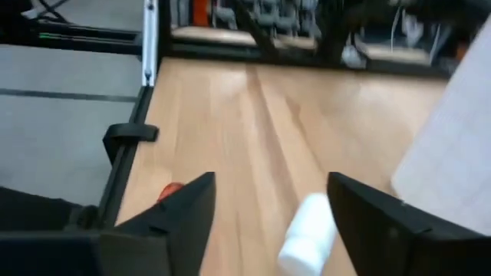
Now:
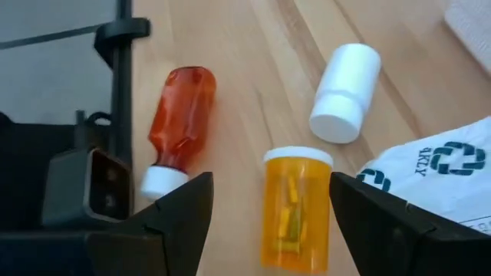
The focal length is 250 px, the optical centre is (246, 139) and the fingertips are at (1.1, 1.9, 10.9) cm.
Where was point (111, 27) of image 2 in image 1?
[123, 127]
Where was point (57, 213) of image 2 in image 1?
out of view
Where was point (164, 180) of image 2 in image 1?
out of view
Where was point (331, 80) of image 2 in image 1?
[300, 224]
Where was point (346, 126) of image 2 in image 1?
[307, 270]
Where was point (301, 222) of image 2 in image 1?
out of view
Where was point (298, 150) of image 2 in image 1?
out of view
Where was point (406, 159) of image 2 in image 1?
out of view
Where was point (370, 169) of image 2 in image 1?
out of view
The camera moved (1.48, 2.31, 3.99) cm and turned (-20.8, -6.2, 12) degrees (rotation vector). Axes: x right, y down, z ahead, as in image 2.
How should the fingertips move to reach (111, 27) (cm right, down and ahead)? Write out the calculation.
In image 1: (123, 127)
Lens distortion: small, but there's too little parallax to triangulate reliably
Depth ≈ 26.6 cm
Right of the camera ≈ -14.6 cm
Down from the camera ≈ -12.1 cm
Offset = (right, down, depth) − fingertips = (-14.6, -12.1, 26.6) − (1.1, 1.9, 10.9) = (-15.7, -14.0, 15.7) cm
Would closing now pinch that exact spot? no
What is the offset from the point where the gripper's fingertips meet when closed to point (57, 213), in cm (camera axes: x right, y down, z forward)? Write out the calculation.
In image 1: out of view, so can't triangulate
Depth ≈ 12.8 cm
Right of the camera ≈ -9.8 cm
Down from the camera ≈ 3.9 cm
Offset = (right, down, depth) − fingertips = (-9.8, 3.9, 12.8) − (1.1, 1.9, 10.9) = (-10.9, 2.0, 1.9) cm
Would closing now pinch that exact spot? no
